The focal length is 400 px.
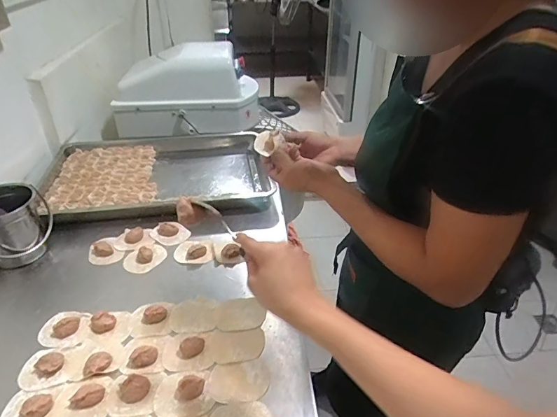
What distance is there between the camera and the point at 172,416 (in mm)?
568

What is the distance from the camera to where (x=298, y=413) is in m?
0.568

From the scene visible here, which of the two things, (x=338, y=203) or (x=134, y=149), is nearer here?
(x=338, y=203)

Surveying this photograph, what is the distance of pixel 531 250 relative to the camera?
2.178ft

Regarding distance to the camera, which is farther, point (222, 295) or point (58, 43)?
point (58, 43)

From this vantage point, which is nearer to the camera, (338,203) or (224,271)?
(338,203)

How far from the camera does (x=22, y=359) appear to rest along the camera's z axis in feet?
2.117

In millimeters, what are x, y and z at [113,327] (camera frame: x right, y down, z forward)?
(-284, 204, 691)

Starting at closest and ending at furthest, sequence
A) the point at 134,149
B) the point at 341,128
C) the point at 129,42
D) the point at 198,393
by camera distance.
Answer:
the point at 198,393
the point at 134,149
the point at 129,42
the point at 341,128

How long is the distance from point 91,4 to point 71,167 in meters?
1.126

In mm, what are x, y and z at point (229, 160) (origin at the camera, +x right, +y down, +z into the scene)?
(-151, -148, 1243)

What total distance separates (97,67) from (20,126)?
542 mm

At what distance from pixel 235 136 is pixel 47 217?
63.0cm

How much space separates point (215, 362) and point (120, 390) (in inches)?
5.60

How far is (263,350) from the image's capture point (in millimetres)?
658

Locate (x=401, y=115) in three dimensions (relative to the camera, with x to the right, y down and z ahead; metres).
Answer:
(0.165, -0.126, 0.542)

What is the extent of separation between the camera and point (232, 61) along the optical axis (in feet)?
4.892

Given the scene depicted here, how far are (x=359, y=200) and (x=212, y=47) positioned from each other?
3.523 feet

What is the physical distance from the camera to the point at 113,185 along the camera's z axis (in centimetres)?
103.8

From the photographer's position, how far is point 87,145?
1260 mm

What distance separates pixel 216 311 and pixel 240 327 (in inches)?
2.28

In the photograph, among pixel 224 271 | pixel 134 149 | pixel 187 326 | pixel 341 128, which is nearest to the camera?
pixel 187 326

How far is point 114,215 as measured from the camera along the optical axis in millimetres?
968
